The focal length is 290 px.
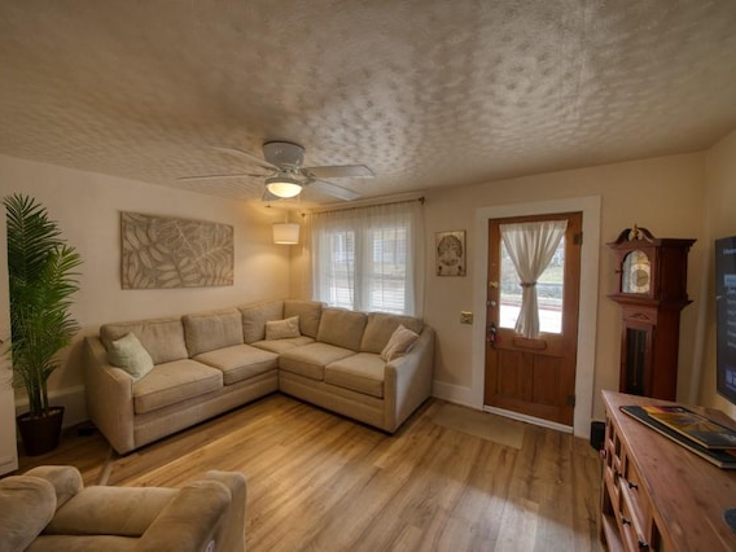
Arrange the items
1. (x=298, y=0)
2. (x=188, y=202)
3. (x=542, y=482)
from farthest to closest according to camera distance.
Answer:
(x=188, y=202) → (x=542, y=482) → (x=298, y=0)

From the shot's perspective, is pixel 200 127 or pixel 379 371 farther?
pixel 379 371

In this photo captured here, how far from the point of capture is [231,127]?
6.01 feet

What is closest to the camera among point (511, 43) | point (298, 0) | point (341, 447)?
point (298, 0)

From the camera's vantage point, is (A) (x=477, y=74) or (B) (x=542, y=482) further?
(B) (x=542, y=482)

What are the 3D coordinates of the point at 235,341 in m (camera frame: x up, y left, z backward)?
(-0.80, 1.63, -3.62)

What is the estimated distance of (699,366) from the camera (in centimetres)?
211

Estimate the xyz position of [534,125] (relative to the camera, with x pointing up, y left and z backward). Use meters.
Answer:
(0.92, -1.01, -1.78)

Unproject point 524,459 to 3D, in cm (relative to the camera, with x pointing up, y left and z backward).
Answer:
(-143, -122, -230)

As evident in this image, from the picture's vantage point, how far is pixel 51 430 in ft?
7.63

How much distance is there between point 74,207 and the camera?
2.71 metres

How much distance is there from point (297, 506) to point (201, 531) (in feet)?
3.68

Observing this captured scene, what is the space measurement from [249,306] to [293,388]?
134 cm

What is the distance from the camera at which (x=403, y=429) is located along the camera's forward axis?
2718 millimetres

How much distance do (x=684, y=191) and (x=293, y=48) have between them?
2878 millimetres

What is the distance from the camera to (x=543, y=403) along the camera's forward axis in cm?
279

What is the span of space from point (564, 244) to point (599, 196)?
1.51 ft

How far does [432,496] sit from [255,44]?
8.56 feet

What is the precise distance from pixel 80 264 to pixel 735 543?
4257 mm

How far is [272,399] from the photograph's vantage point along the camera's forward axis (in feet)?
10.8

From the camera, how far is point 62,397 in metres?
2.67

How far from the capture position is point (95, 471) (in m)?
2.11

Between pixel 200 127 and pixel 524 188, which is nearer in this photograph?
pixel 200 127
